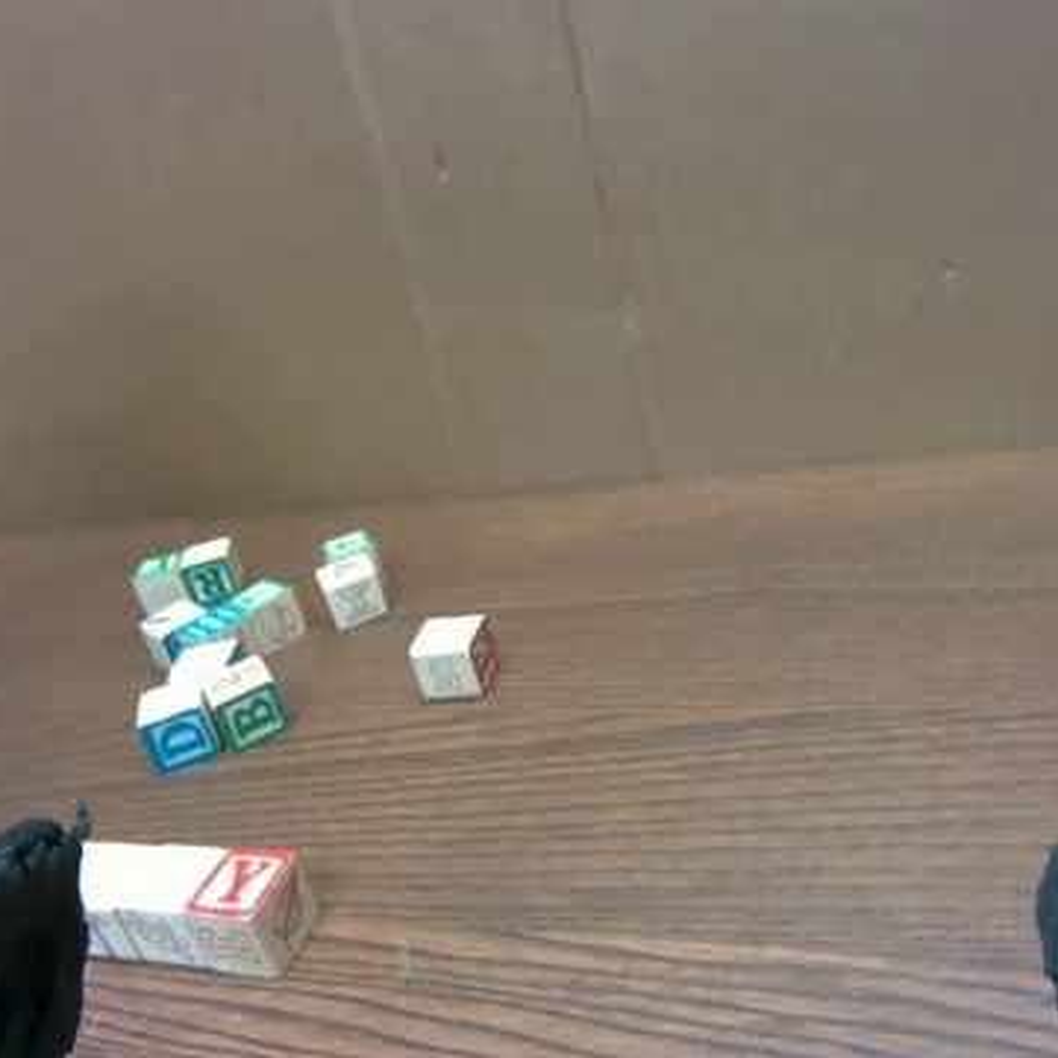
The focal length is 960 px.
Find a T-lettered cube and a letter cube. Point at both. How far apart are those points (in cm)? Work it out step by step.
T-lettered cube: pixel (454, 648), depth ≈ 45.4 cm
Letter cube: pixel (171, 715), depth ≈ 45.2 cm
Gap in the image plane ≈ 13.8 cm
Depth gap = 45.4 − 45.2 = 0.2 cm
Straight-line distance = √(gap in the image plane² + depth gap²) = √(13.8² + 0.2²) = 13.8 cm
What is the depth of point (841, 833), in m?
0.338
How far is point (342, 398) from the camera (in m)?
0.700
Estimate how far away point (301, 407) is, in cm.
71.6
